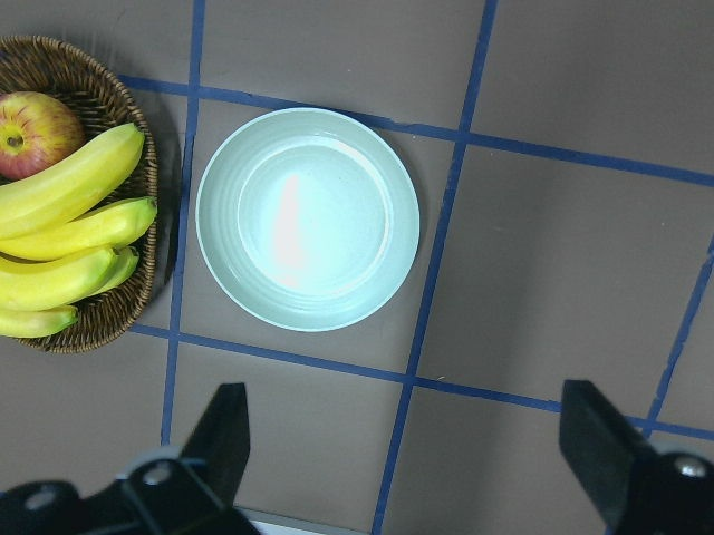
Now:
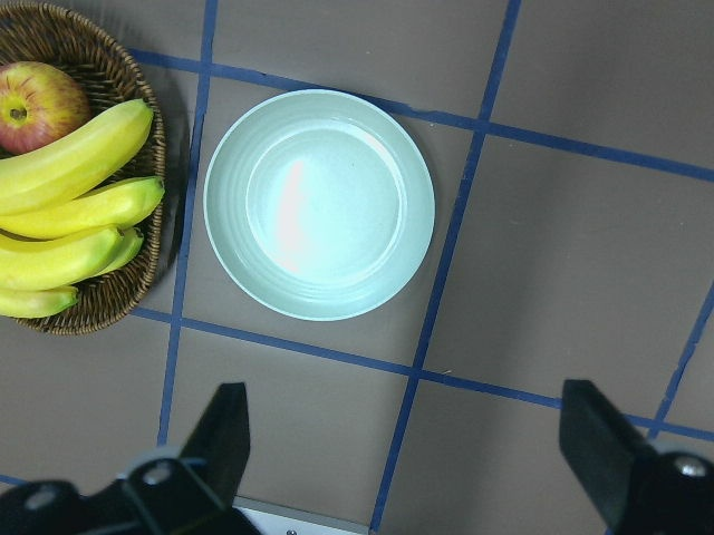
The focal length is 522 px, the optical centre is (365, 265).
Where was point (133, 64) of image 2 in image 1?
[123, 90]
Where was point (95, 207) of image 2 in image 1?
[91, 229]
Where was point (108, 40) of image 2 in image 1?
[99, 68]
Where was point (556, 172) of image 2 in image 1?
[537, 178]
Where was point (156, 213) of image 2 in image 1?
[150, 232]
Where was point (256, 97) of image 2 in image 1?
[243, 117]
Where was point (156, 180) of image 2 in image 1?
[149, 200]
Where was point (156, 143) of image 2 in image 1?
[148, 164]
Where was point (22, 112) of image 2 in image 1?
[19, 139]
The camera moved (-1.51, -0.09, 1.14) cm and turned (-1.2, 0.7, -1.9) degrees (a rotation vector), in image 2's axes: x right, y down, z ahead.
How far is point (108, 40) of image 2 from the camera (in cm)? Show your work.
In image 1: (99, 68)
Lens distortion: small
With the camera's turn undone = (99, 68) rotated by (1.2, -0.7, 1.9) degrees = (96, 45)
Parallax in x = 96 - 108 = -12 px
Pixels from centre = 96 - 365 = -269 px
Depth = (focal length * move right - pixels from centre * move ahead) / parallax = (522 * (-1.51) - (-269) * 1.14) / (-12) = (-788.22 - (-306.66)) / (-12) = -481.56 / (-12) = 40.1 cm
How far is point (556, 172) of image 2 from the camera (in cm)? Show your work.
In image 1: (537, 178)
Lens distortion: small
With the camera's turn undone = (537, 178) rotated by (1.2, -0.7, 1.9) degrees = (534, 173)
Parallax in x = 534 - 556 = -22 px
Pixels from centre = 534 - 365 = 169 px
Depth = (focal length * move right - pixels from centre * move ahead) / parallax = (522 * (-1.51) - 169 * 1.14) / (-22) = (-788.22 - 192.66) / (-22) = -980.88 / (-22) = 44.6 cm
